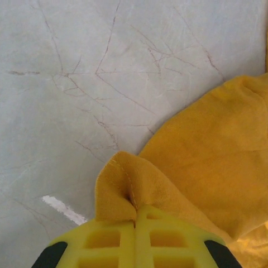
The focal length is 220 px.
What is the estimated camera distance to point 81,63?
10.1 cm

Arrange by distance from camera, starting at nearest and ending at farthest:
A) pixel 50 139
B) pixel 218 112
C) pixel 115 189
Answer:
pixel 115 189, pixel 50 139, pixel 218 112

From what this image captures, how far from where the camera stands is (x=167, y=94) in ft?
0.393

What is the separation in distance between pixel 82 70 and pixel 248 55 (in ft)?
0.325

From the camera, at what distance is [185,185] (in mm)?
130

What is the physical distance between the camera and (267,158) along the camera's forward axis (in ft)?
0.478

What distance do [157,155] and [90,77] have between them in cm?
5.3

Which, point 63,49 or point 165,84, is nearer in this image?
point 63,49

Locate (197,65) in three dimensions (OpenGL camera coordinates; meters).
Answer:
(0.035, 0.038, -0.122)

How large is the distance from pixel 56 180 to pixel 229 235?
0.115 metres

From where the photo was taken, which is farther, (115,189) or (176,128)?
(176,128)

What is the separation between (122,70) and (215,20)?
6.0 centimetres

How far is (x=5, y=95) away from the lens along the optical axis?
94 millimetres

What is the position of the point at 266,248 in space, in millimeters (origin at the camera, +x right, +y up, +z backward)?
(106, -91, -173)

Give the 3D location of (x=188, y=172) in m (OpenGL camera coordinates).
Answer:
(0.032, -0.023, -0.129)

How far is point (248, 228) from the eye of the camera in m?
0.147

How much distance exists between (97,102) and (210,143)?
0.227ft

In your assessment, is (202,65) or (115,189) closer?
(115,189)

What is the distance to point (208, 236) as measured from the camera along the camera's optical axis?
0.215ft

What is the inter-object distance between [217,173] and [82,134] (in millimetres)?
84

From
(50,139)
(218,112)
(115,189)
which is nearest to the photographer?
(115,189)

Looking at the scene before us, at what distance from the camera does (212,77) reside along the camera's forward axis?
0.127m

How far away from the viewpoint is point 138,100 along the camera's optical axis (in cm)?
11.5
